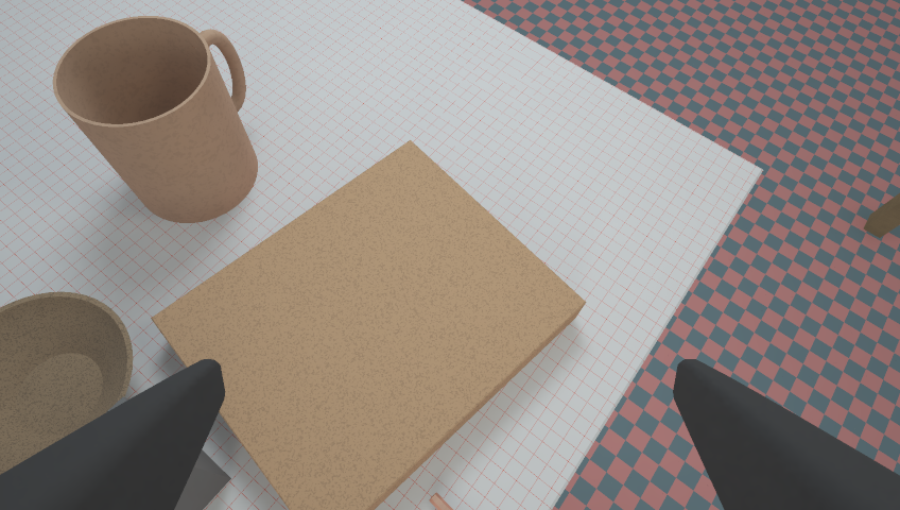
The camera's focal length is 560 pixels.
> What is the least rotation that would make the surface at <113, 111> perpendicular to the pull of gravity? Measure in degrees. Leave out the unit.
90
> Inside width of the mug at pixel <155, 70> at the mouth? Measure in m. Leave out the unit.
0.089
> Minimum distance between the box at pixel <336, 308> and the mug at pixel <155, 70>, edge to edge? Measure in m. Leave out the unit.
0.058
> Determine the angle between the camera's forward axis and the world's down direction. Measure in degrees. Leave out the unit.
27
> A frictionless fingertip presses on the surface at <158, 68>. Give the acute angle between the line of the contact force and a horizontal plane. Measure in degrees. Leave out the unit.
0
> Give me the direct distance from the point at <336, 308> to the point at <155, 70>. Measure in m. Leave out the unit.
0.222
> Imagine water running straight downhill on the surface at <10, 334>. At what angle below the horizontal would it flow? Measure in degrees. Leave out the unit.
46
